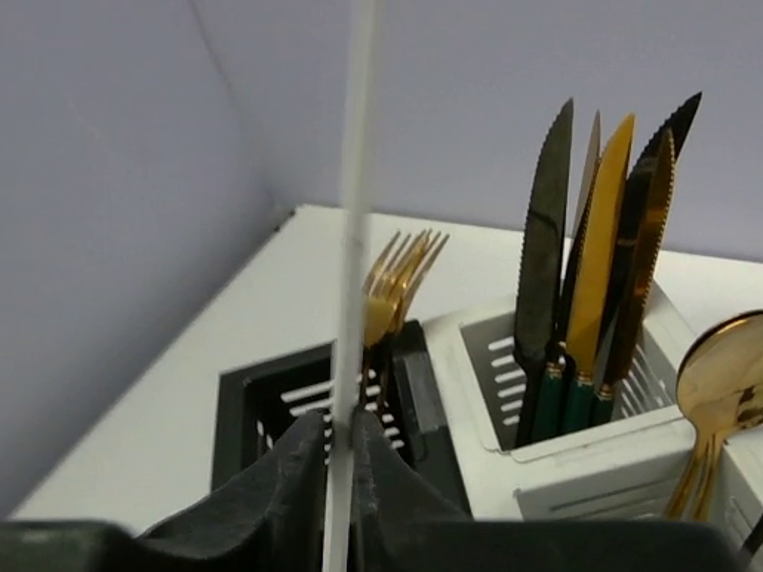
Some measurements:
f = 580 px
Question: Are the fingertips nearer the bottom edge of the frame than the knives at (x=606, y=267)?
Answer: yes

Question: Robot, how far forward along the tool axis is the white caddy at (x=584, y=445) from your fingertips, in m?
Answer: 0.031 m

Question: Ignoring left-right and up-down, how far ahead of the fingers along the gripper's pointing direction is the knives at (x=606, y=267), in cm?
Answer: 11.0 cm

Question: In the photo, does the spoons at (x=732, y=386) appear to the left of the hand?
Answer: no

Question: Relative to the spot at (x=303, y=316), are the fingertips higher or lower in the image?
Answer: lower

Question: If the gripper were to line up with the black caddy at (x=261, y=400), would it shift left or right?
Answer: left

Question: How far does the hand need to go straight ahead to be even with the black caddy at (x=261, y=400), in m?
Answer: 0.091 m

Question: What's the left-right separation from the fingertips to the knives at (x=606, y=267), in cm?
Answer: 11.2 cm right

